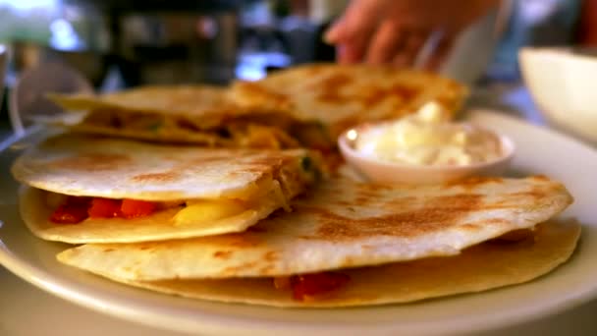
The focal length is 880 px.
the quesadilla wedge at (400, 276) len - 17.4 centimeters.
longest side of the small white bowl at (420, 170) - 7.6 centimeters.
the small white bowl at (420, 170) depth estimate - 40.4 centimeters.
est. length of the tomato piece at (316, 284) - 1.9 centimeters.
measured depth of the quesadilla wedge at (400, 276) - 30.3 centimeters.
